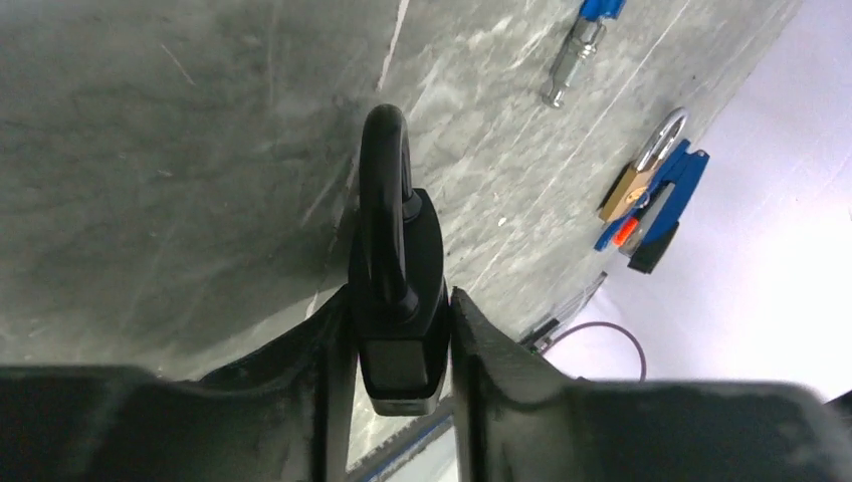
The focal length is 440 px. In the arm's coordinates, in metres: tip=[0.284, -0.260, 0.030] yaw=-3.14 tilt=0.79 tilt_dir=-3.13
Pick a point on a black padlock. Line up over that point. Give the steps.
Black padlock: at (401, 263)
Going straight down, the gripper lands at: (368, 260)
Error right in the image ≈ -0.016 m, ignoring height (the point only appears right of the landing spot because of the viewpoint)
Error up in the image ≈ 0.050 m
Image right, in the arm's axes = (cos(yaw), sin(yaw)) = (cos(-3.14), sin(-3.14)) = (-1.000, -0.002)
Image up, in the arm's axes = (-sin(yaw), cos(yaw)) = (0.002, -1.000)
Move = error right × image right + error up × image up = -0.016 × (-1.000, -0.002) + 0.050 × (0.002, -1.000) = (0.016, -0.050) m
Goal = tip + move = (0.284, -0.260) + (0.016, -0.050) = (0.300, -0.310) m
Distance to move = √(0.016² + (-0.050)²) = 0.052 m
Already lined up (within 0.02 m)? 0.052 ≥ 0.02, so no
